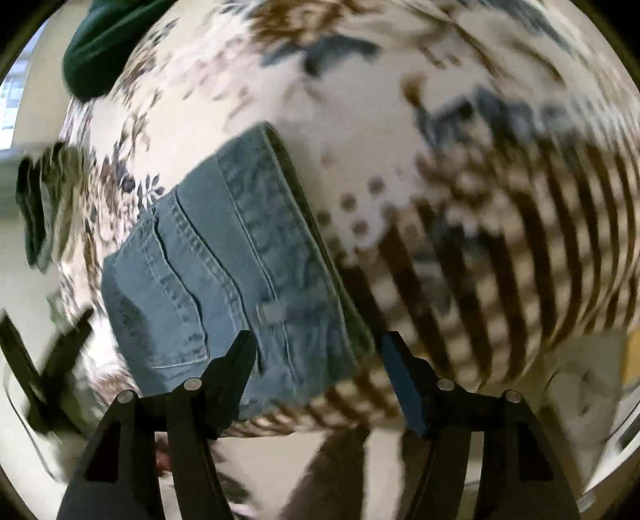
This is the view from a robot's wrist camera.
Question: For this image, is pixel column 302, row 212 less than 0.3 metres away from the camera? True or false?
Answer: true

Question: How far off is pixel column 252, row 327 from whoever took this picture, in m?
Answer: I'd say 0.196 metres.

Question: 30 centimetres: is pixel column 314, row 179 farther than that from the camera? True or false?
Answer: false

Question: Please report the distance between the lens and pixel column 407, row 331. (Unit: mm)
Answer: Roughly 158 millimetres from the viewpoint.

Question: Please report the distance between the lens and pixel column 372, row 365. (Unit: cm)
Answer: It's about 16.7 centimetres away.

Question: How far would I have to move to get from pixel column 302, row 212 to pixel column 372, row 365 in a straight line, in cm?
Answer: Approximately 12.2 centimetres.

